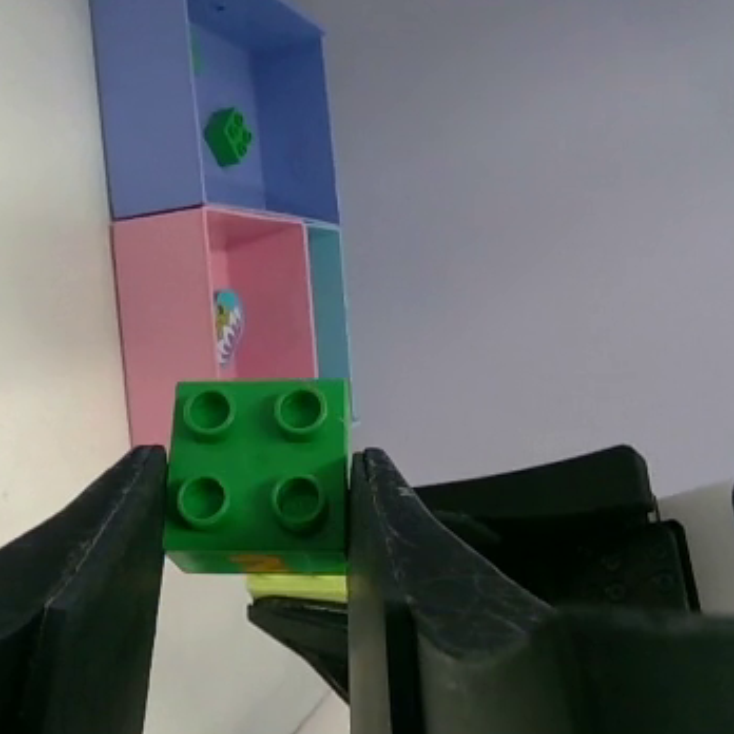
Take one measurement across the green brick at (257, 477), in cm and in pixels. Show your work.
True size ≈ 3.3 cm
Opposite edges: (255, 573), (259, 383)
Size in pixels = √((259 - 255)² + (573 - 383)²) = 190 px
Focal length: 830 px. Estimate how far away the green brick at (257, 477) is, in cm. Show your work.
Distance from the camera = focal length × true size / size in pixels = 830 × 3.3 / 190 = 14.4 cm
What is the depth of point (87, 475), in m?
0.491
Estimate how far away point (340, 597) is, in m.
0.241
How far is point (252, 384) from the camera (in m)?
0.148
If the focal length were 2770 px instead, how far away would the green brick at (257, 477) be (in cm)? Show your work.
Distance from the camera = focal length × true size / size in pixels = 2770 × 3.3 / 190 = 48.1 cm
